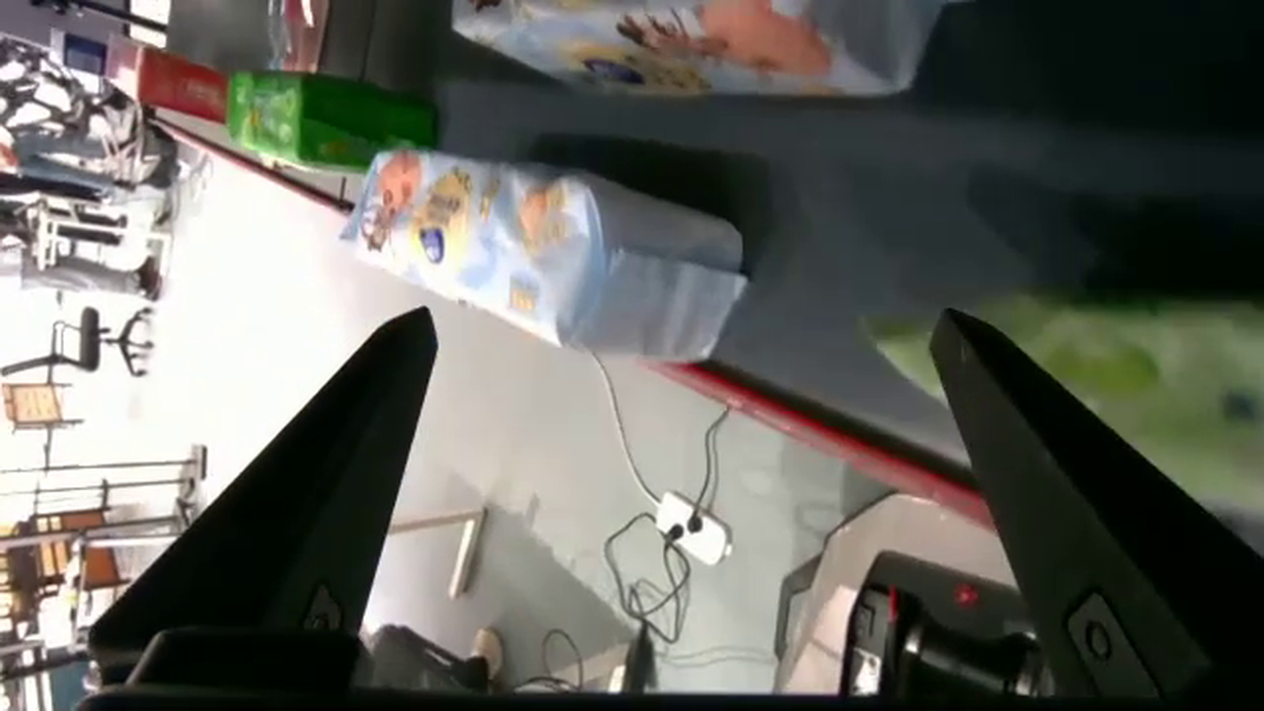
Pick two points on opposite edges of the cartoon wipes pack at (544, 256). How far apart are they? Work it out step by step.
Real size ≈ 6.9 cm
Edges: (520, 327), (573, 174)
Size in pixels = √((573 - 520)² + (327 - 174)²) = 162 px
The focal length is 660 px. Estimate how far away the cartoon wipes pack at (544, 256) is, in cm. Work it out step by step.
Depth = focal length · real size / size in pixels = 660 · 6.9 / 162 = 28.1 cm
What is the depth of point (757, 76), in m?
0.277
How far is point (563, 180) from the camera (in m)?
0.271
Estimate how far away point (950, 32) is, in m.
0.264
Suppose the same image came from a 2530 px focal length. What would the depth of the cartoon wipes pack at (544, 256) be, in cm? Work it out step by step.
Depth = focal length · real size / size in pixels = 2530 · 6.9 / 162 = 107.8 cm
